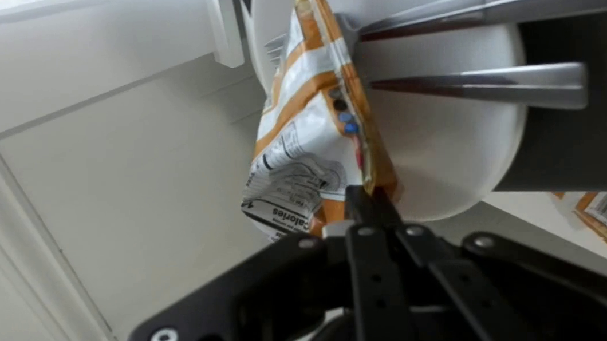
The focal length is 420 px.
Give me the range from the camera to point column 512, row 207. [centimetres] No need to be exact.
46
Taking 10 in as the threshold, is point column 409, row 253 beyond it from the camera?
No
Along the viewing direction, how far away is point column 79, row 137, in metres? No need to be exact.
0.67
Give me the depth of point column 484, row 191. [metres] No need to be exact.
0.19
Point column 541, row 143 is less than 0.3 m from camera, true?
Yes
